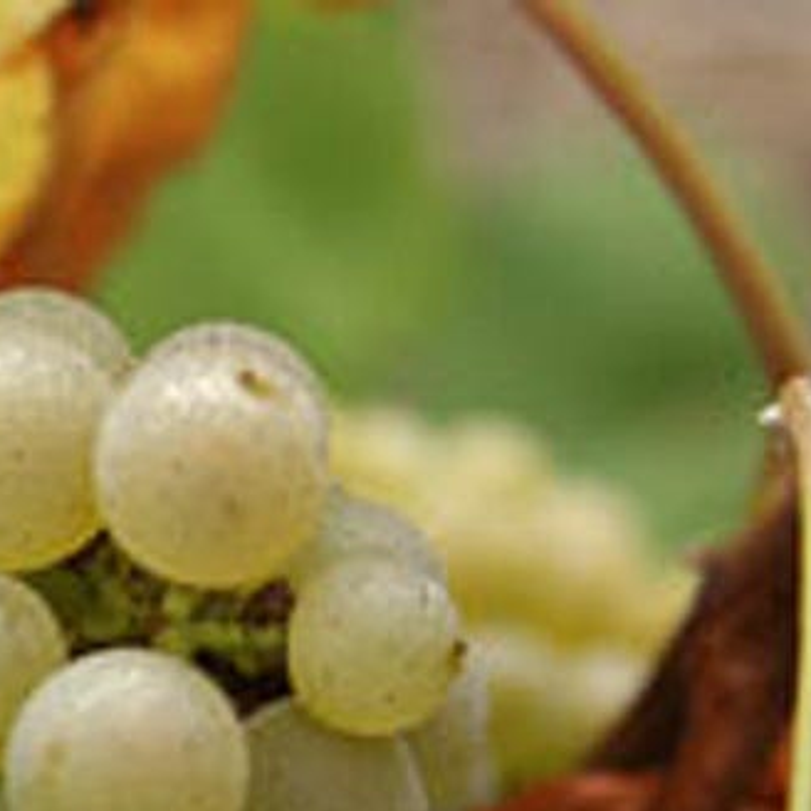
Confirm or deny: the green grape @ <211, 461> is wider than 0.03 metres. True or false?
=> False
